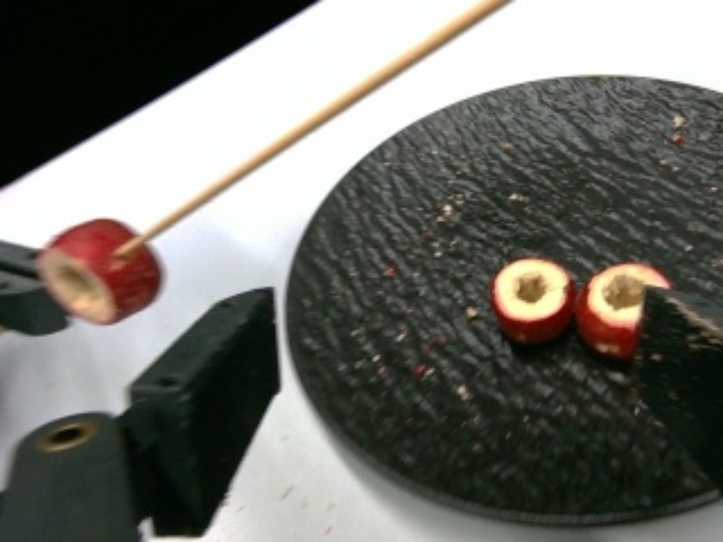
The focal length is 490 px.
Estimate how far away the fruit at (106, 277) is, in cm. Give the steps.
True size ≈ 2.9 cm
Opposite edges: (61, 232), (139, 310)
Size in pixels = √((139 - 61)² + (310 - 232)²) = 110 px
Distance from the camera = focal length × true size / size in pixels = 490 × 2.9 / 110 = 12.9 cm
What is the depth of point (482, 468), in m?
0.142
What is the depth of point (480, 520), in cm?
15.1
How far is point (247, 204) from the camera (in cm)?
30.2
